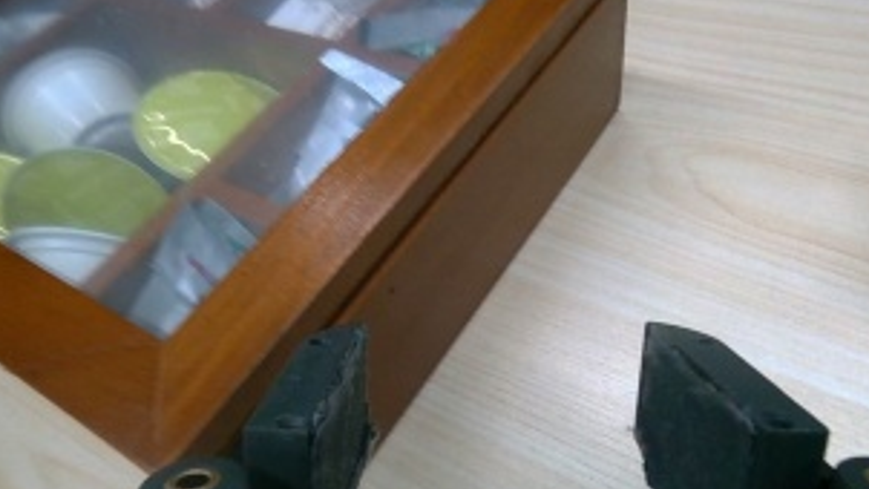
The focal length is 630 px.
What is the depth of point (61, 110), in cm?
20.9
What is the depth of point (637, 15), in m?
0.266
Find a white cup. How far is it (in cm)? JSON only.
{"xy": [73, 90], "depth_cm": 21.5}
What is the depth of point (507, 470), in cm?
16.5
